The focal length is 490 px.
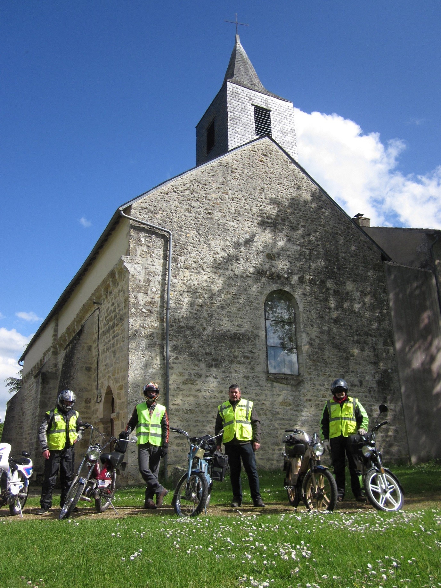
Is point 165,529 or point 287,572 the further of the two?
point 165,529

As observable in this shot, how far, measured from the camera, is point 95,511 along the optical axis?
22.3 ft

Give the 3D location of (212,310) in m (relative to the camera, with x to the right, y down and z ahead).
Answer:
(-0.20, 0.42, 12.34)

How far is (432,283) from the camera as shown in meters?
16.1

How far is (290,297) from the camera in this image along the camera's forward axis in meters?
13.8

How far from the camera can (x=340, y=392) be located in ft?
23.0

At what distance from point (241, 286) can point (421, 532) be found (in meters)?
9.05

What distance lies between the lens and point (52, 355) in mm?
18688

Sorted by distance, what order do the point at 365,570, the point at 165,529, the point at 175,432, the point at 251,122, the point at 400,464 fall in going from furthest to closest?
the point at 251,122, the point at 400,464, the point at 175,432, the point at 165,529, the point at 365,570

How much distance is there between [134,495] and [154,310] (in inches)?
171

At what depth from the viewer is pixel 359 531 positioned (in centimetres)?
439

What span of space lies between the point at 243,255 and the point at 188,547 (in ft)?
31.9

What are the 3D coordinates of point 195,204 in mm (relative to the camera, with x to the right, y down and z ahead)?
(-659, -2360, 13047)

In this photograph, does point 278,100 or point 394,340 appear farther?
point 278,100

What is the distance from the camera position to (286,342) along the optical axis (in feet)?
43.8

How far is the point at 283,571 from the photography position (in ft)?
11.3

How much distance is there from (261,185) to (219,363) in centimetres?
549

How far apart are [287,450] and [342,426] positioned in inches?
36.2

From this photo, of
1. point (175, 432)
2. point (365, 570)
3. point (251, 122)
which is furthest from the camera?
point (251, 122)

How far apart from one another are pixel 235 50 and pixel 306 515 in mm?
21953

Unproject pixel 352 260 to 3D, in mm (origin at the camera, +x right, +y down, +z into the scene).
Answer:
(4046, -1034, 15141)

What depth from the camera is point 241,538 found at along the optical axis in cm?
436

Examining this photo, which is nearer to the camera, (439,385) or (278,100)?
(439,385)
